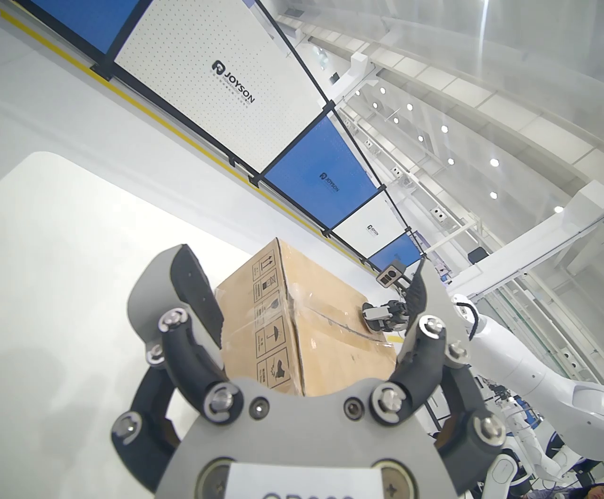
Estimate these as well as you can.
Is the spot at (422, 156) less than 2000 cm away from where the picture was taken?
=> Yep.
How much more remote from the camera is the spot at (292, 109) than the spot at (77, 213) in cm? Leave out the unit.
=> 180
Under 8 cm from the camera, the spot at (117, 477)?
=> Nope.
